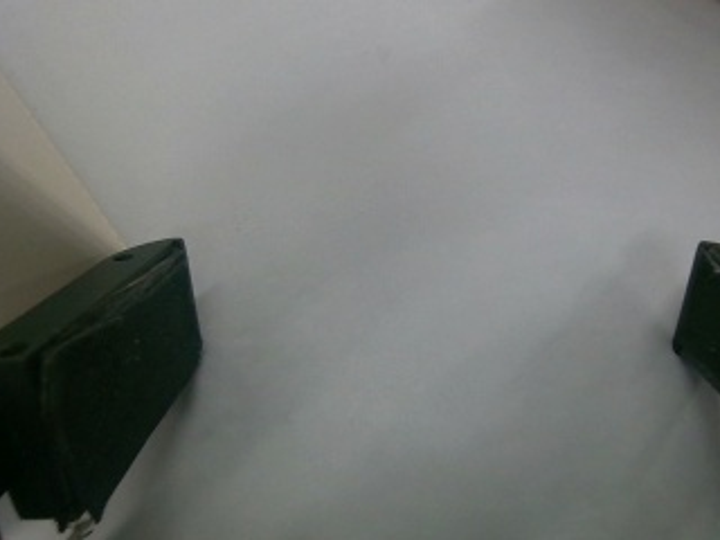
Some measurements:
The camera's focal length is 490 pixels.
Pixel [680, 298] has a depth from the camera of 9.4 cm.
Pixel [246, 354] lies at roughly 9.6 cm from the camera.
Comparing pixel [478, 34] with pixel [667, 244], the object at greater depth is pixel [478, 34].
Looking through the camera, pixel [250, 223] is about 10.7 cm away.
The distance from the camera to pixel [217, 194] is 11.1 cm.
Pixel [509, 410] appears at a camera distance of 8.8 cm.
